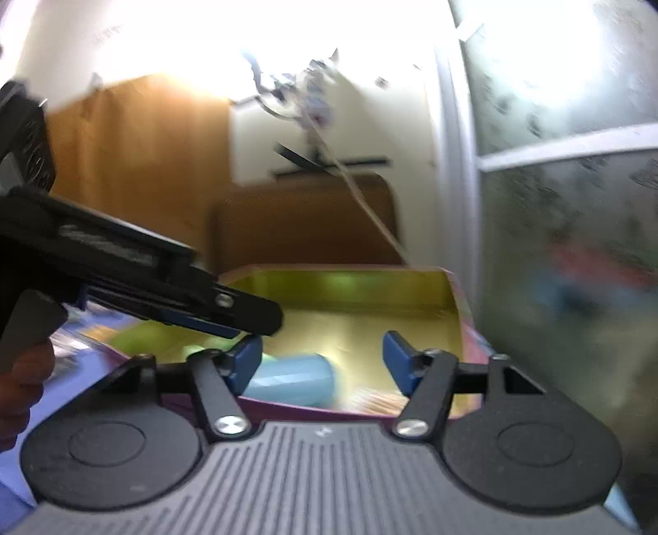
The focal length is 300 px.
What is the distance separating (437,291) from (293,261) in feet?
0.876

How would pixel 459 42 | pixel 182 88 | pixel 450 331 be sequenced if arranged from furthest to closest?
pixel 182 88, pixel 459 42, pixel 450 331

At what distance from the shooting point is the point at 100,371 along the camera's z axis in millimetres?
280

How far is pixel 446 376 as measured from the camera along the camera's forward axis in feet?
0.252

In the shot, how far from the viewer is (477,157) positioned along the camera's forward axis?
0.489 m

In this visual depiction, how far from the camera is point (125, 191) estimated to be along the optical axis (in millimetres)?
586

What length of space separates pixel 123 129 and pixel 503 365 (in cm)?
77.1

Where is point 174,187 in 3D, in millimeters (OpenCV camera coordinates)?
(-295, -153, 581)

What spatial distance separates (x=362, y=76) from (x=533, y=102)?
1.144ft

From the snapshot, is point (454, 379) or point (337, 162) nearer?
point (454, 379)

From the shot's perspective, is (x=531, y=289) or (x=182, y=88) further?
(x=182, y=88)

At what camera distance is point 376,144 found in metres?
0.560

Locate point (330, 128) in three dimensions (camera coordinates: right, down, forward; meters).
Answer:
(0.026, -0.252, 0.550)

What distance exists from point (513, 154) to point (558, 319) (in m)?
0.252

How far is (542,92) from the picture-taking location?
0.901 feet

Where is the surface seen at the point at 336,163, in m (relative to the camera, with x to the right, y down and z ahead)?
(0.037, -0.183, 0.559)

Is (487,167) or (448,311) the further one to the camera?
(487,167)

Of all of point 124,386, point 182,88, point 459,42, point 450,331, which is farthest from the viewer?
point 182,88

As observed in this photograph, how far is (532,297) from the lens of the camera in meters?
0.373

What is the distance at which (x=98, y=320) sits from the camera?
0.468 meters

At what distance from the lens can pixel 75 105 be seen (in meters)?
0.551

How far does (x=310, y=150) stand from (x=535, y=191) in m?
0.401

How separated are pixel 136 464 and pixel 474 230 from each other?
0.598 metres
